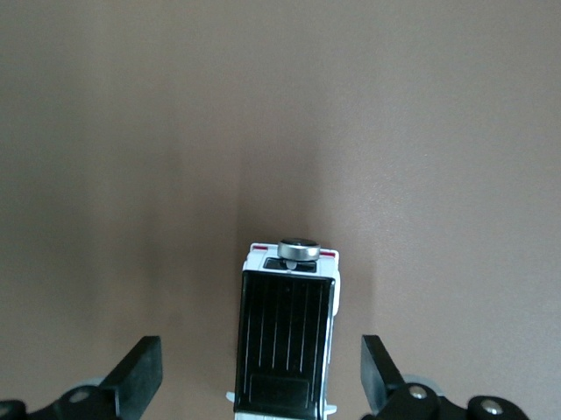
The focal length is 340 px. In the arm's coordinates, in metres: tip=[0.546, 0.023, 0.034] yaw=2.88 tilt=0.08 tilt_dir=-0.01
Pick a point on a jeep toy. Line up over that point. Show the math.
Jeep toy: at (286, 342)
Spot straight below the gripper: (261, 342)
Error right in the picture ≈ 0.012 m
Error up in the picture ≈ 0.007 m
Picture right, in the arm's axes = (cos(yaw), sin(yaw)) = (cos(2.88), sin(2.88)) = (-0.966, 0.259)
Picture up, in the arm's axes = (-sin(yaw), cos(yaw)) = (-0.259, -0.966)
Move = error right · picture right + error up · picture up = 0.012 · (-0.966, 0.259) + 0.007 · (-0.259, -0.966) = (-0.013, -0.004) m
Goal = tip + move = (0.546, 0.023) + (-0.013, -0.004) = (0.533, 0.019) m
Length of the move = √((-0.013)² + (-0.004)²) = 0.014 m
Lined up before the move (within 0.02 m)? 0.014 < 0.02, so yes
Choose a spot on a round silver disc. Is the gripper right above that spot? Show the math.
Round silver disc: at (299, 250)
Spot straight below the gripper: (261, 342)
Error right in the picture ≈ 0.018 m
Error up in the picture ≈ 0.044 m
Picture right, in the arm's axes = (cos(yaw), sin(yaw)) = (cos(2.88), sin(2.88)) = (-0.966, 0.259)
Picture up, in the arm's axes = (-sin(yaw), cos(yaw)) = (-0.259, -0.966)
Move = error right · picture right + error up · picture up = 0.018 · (-0.966, 0.259) + 0.044 · (-0.259, -0.966) = (-0.029, -0.038) m
Goal = tip + move = (0.546, 0.023) + (-0.029, -0.038) = (0.517, -0.015) m
Length of the move = √((-0.029)² + (-0.038)²) = 0.048 m
Lined up (within 0.02 m)? 0.048 ≥ 0.02, so no
